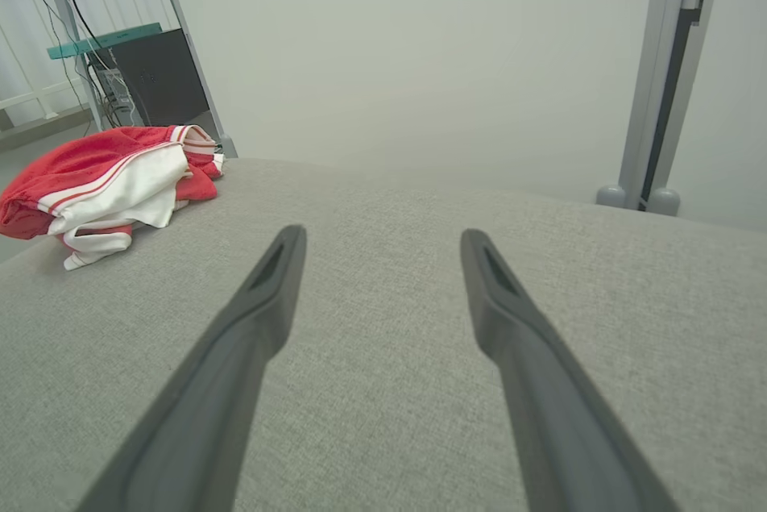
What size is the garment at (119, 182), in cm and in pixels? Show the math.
Physical size ≈ 23.6 cm
Opposite edges: (19, 239), (206, 133)
Apparent size = √((206 − 19)² + (239 − 133)²) = 215 px
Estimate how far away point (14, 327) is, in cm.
30.8
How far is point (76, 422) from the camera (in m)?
0.22
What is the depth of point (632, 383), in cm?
19.4
